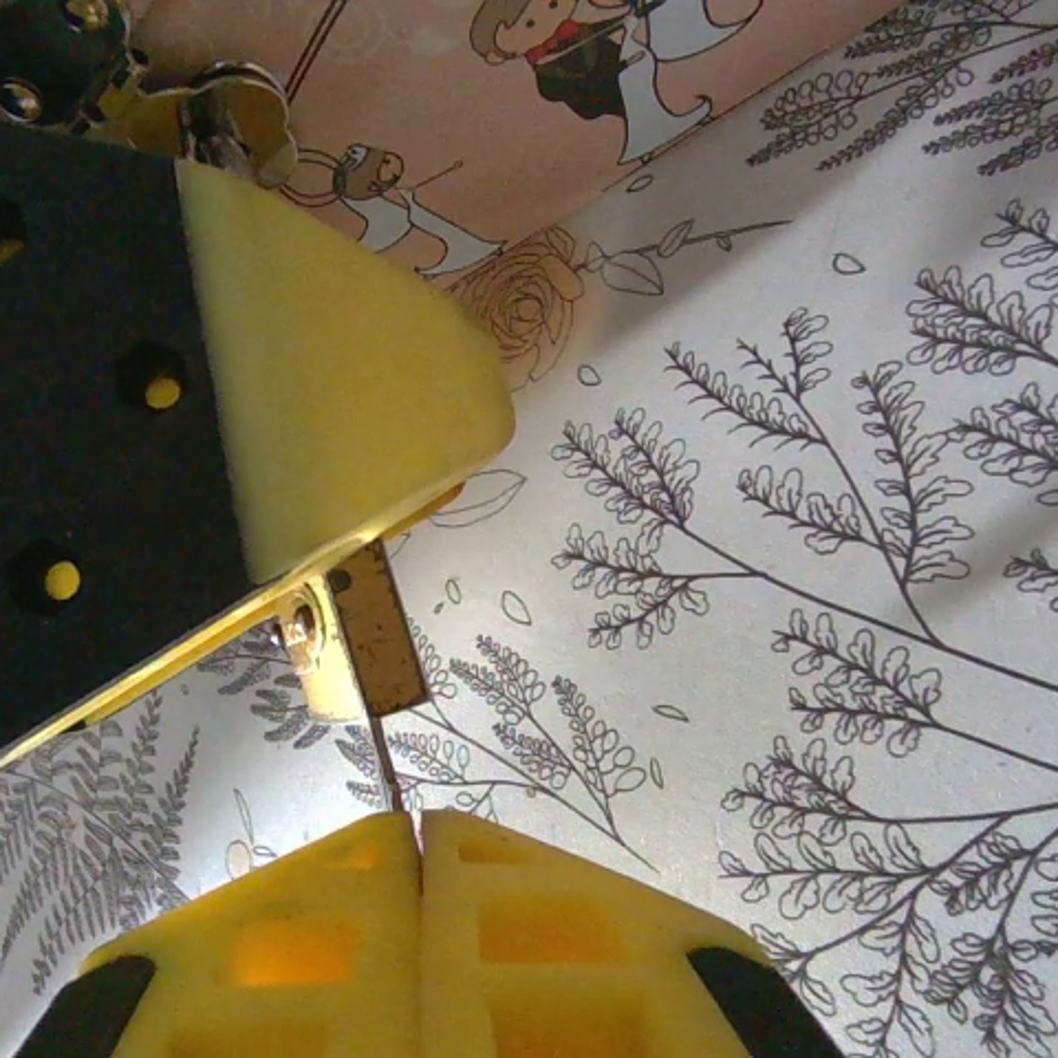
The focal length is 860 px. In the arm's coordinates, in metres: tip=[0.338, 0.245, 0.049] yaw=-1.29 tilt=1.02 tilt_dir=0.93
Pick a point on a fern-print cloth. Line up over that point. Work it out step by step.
Fern-print cloth: at (843, 552)
Where the gripper would land: (592, 842)
Gap right in the picture ≈ 0.038 m
Gap up in the picture ≈ 0.033 m
Picture right, in the arm's axes = (cos(yaw), sin(yaw)) = (cos(-1.29), sin(-1.29)) = (0.277, -0.961)
Picture up, in the arm's axes = (-sin(yaw), cos(yaw)) = (0.961, 0.277)
Move = gap right × picture right + gap up × picture up = 0.038 × (0.277, -0.961) + 0.033 × (0.961, 0.277) = (0.042, -0.027) m
New position = tip + move = (0.338, 0.245) + (0.042, -0.027) = (0.380, 0.218) m
Length of the move = √(0.042² + (-0.027)²) = 0.050 m
Lined up to begin with (within 0.02 m)? 0.050 ≥ 0.02, so no
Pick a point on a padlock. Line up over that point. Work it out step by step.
Padlock: at (358, 635)
Where the gripper would land: (592, 842)
Gap right in the picture ≈ 0.002 m
Gap up in the picture ≈ 0.022 m
Picture right, in the arm's axes = (cos(yaw), sin(yaw)) = (cos(-1.29), sin(-1.29)) = (0.277, -0.961)
Picture up, in the arm's axes = (-sin(yaw), cos(yaw)) = (0.961, 0.277)
Move = gap right × picture right + gap up × picture up = 0.002 × (0.277, -0.961) + 0.022 × (0.961, 0.277) = (0.022, 0.004) m
New position = tip + move = (0.338, 0.245) + (0.022, 0.004) = (0.360, 0.249) m
Length of the move = √(0.022² + 0.004²) = 0.022 m
Lined up to begin with (within 0.02 m)? 0.022 ≥ 0.02, so no
